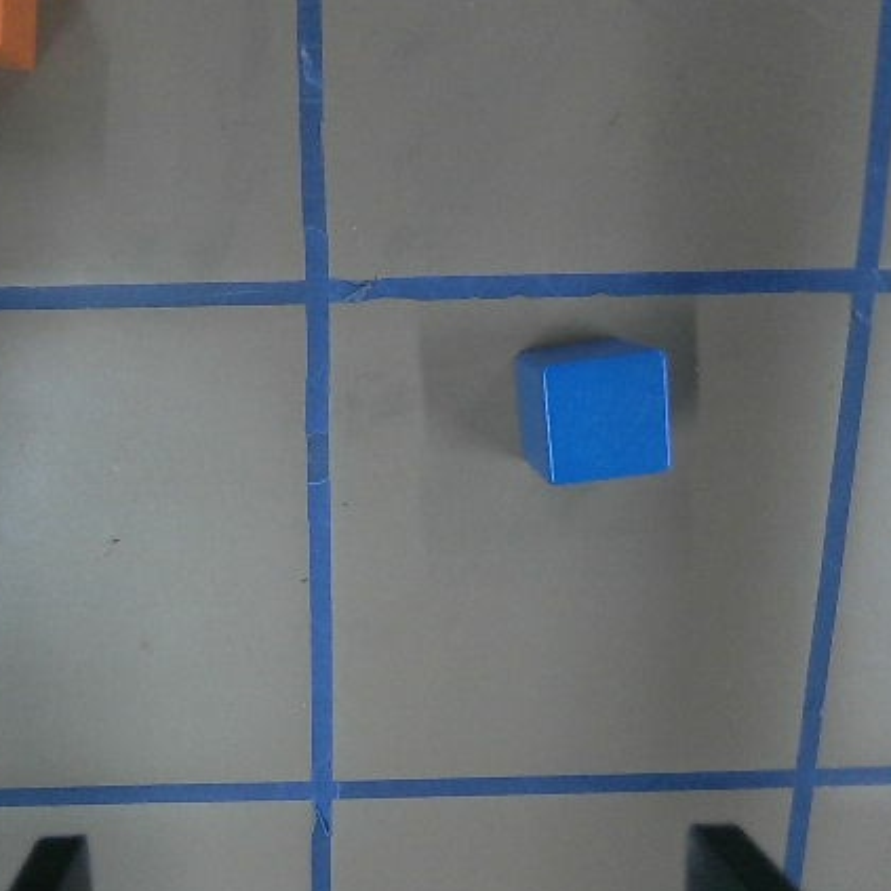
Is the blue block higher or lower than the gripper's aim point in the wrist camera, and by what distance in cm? Up by 7.6 cm.
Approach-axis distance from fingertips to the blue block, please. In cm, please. ~23.2 cm.
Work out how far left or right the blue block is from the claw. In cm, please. Right by 9.7 cm.
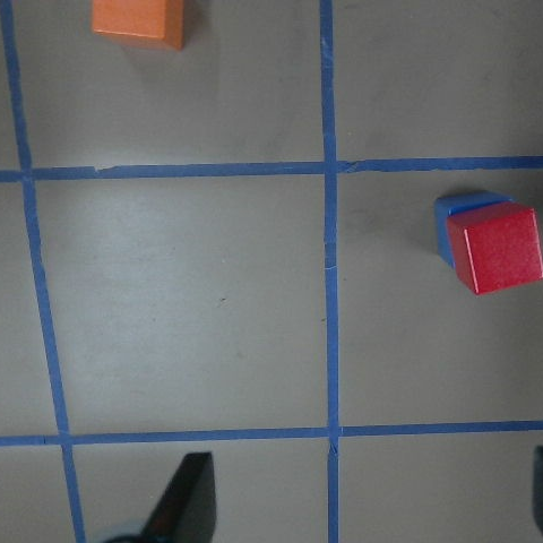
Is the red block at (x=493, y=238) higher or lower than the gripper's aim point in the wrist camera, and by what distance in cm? Up by 6.1 cm.
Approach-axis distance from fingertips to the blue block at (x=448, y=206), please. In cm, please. ~25.0 cm.
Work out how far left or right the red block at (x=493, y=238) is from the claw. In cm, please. Right by 9.4 cm.
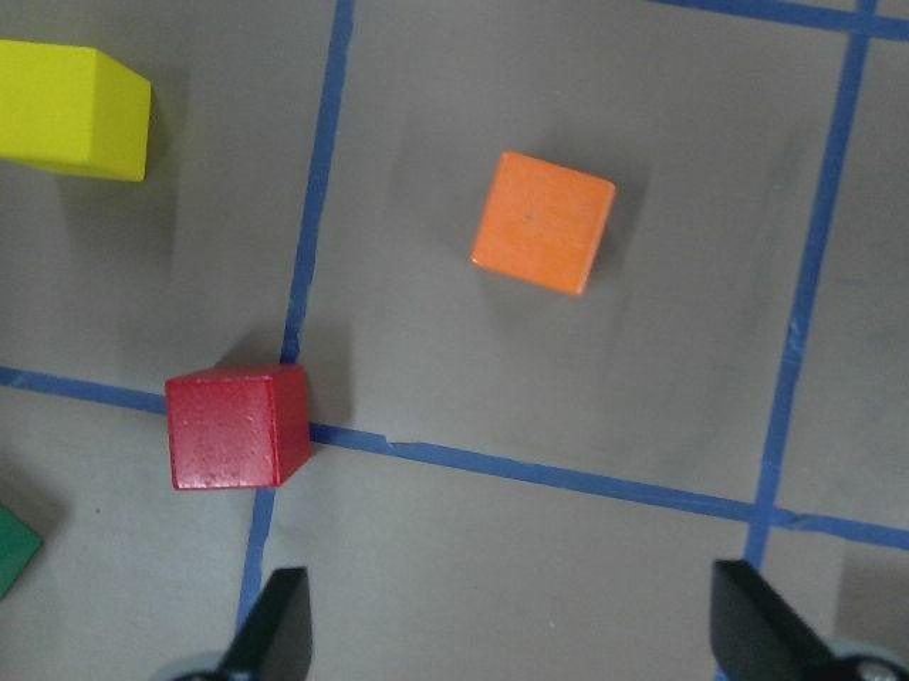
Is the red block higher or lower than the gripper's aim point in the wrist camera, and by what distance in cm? Up by 1.2 cm.
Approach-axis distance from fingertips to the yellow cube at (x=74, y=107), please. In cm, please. ~13.1 cm.
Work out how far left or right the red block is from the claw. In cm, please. Left by 10.7 cm.
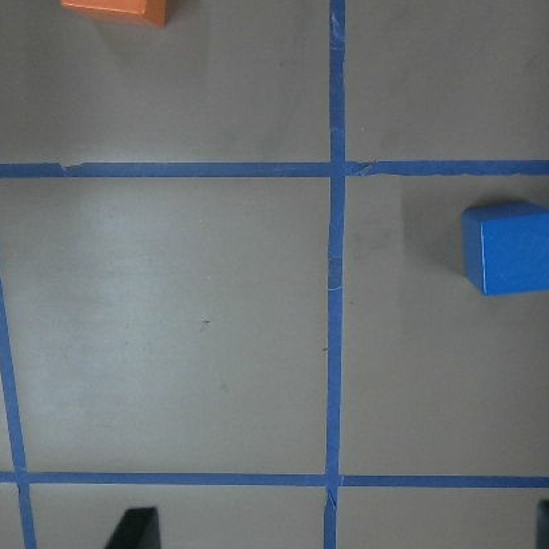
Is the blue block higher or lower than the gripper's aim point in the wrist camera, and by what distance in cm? Up by 6.9 cm.
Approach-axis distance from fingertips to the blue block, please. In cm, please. ~23.0 cm.
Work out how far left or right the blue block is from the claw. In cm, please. Right by 11.9 cm.
